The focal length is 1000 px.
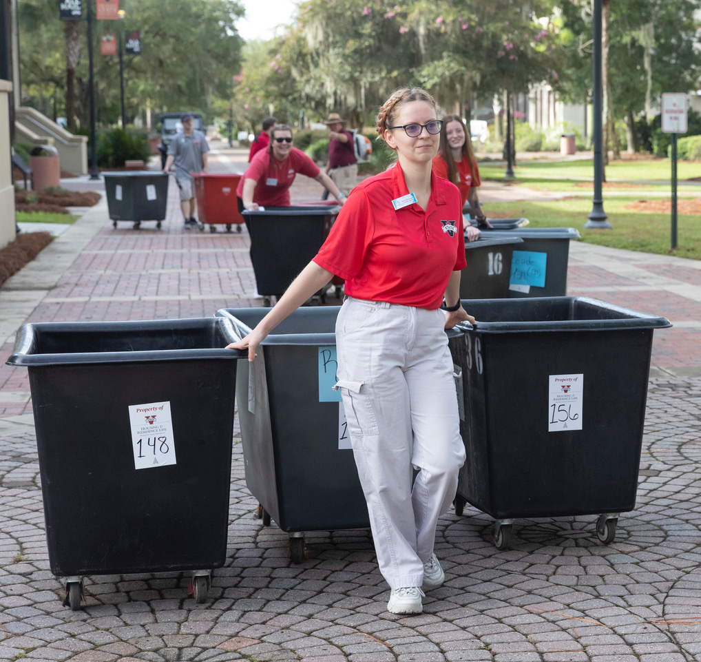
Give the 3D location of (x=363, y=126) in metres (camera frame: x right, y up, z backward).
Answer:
(0.49, 7.86, -38.47)

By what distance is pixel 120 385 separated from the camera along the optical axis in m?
3.54

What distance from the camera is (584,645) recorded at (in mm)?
3311

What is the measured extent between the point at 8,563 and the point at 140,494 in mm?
902

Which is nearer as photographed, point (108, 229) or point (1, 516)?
point (1, 516)

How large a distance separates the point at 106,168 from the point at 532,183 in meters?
17.5

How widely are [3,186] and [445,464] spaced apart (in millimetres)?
12532

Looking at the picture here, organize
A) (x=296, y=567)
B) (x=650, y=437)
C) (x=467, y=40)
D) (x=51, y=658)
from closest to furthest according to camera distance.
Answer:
(x=51, y=658) → (x=296, y=567) → (x=650, y=437) → (x=467, y=40)

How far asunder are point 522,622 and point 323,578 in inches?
33.2

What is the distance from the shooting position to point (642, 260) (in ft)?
44.3

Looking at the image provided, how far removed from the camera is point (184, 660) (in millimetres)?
3246

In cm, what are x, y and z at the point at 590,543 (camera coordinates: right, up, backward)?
(103, -91, -430)

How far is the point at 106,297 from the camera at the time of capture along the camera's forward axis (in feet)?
35.1

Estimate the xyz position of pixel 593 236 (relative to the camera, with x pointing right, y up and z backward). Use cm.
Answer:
(397, 154, -1636)

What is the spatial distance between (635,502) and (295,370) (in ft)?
6.18

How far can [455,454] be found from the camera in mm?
3508

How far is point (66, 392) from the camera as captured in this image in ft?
11.5

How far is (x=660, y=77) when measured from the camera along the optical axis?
50.9 metres

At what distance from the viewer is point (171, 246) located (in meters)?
15.7

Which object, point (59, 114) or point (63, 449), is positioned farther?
point (59, 114)

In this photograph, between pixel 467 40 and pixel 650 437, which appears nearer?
pixel 650 437

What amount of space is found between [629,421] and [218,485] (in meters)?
1.71

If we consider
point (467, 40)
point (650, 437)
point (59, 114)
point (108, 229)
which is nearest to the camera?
point (650, 437)
